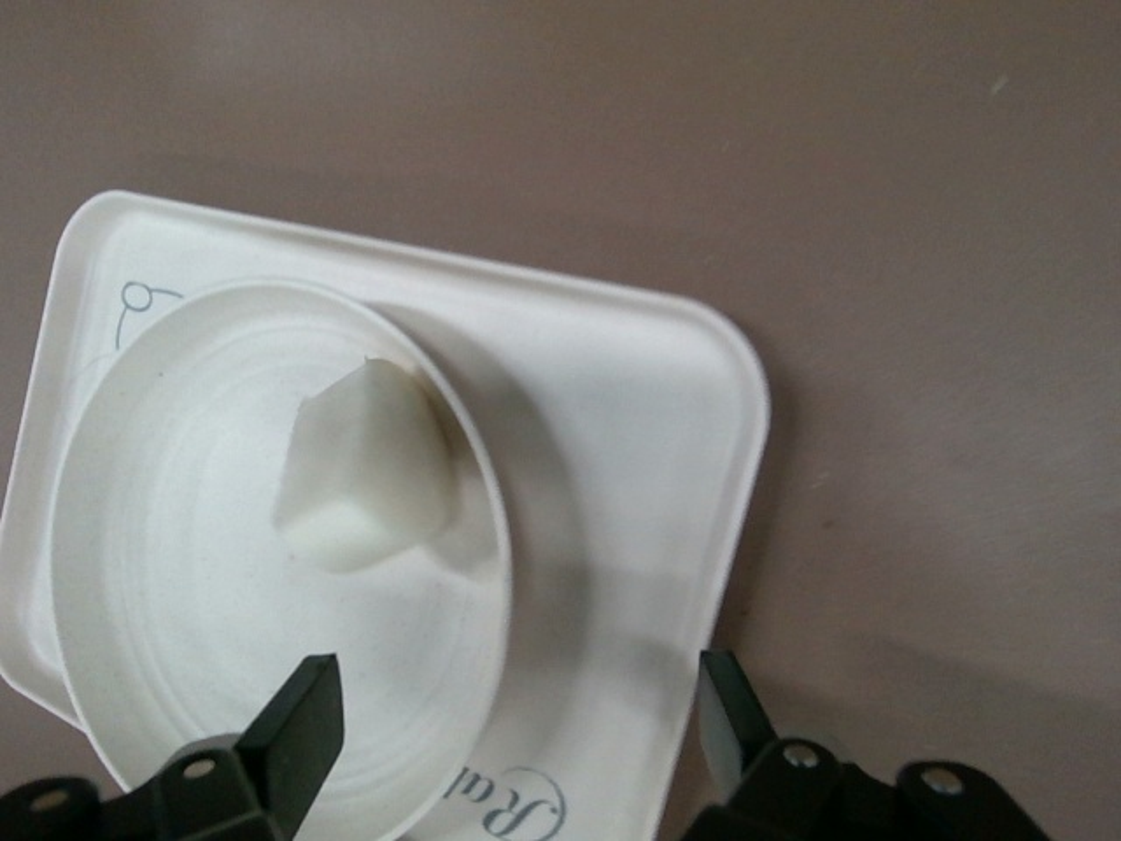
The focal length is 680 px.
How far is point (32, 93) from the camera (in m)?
0.32
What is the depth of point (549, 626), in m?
0.22
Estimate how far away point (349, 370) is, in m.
0.25
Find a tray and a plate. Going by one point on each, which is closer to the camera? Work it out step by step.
Tray: pixel (617, 402), depth: about 21.3 cm
Plate: pixel (188, 612), depth: about 27.3 cm
Compare the depths: 21.3 < 27.3
Closer: tray
